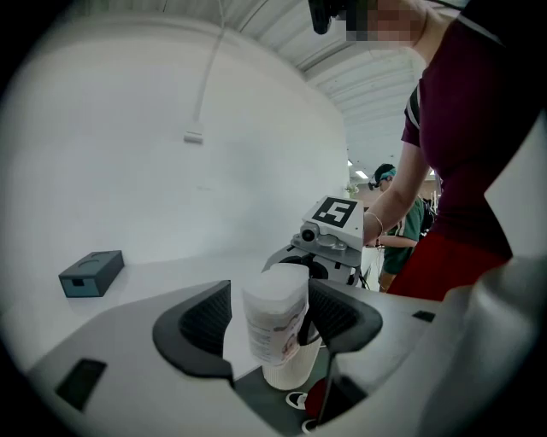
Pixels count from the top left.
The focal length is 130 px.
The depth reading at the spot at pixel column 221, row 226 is 614 mm.
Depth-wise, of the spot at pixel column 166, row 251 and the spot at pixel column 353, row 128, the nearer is the spot at pixel column 166, row 251.
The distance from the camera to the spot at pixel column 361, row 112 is 1587 mm.
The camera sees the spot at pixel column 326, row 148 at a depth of 1282 mm.
